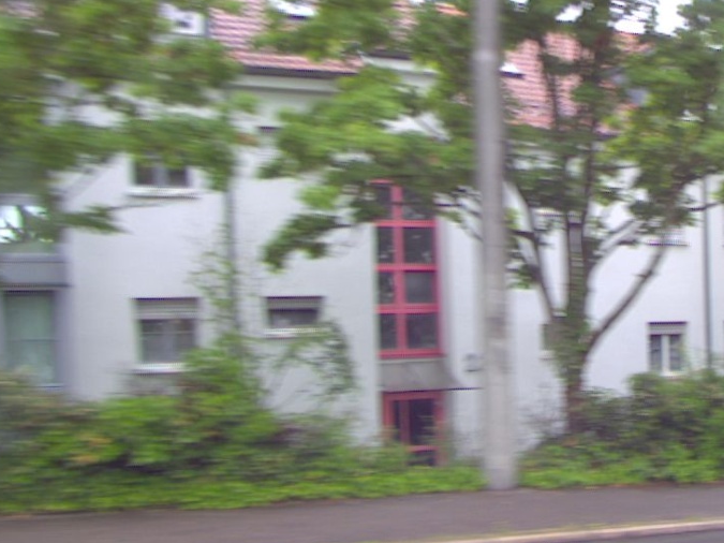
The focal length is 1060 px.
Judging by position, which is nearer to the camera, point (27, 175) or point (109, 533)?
point (109, 533)

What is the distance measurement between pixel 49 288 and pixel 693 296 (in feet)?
40.6

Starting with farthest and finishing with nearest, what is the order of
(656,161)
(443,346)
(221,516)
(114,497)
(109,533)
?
(443,346) → (656,161) → (114,497) → (221,516) → (109,533)

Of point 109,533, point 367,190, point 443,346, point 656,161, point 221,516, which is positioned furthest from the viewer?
point 443,346

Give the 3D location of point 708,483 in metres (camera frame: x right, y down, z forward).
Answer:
(4.17, 2.44, 12.18)

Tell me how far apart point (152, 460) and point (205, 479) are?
54 cm

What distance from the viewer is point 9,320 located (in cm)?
1686

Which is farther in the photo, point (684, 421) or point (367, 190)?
point (684, 421)

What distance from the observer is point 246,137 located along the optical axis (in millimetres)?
11600

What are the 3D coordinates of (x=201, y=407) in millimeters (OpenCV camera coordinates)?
(-1605, 1340, 11104)

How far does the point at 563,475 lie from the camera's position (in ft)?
39.4

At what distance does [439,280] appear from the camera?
64.9 feet

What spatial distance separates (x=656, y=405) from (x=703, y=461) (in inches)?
36.0

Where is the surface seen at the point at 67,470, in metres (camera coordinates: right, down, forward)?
(-2.77, 1.85, 10.59)

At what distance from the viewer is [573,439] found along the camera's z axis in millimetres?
12603

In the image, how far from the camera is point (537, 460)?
1223 centimetres

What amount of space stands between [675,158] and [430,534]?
592 centimetres

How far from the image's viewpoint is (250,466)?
1122 cm

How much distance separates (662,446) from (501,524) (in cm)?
434

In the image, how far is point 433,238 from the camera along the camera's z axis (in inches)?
790

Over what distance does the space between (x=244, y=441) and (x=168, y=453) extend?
763 millimetres

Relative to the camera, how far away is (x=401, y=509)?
10.1m

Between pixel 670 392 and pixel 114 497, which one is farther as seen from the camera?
pixel 670 392
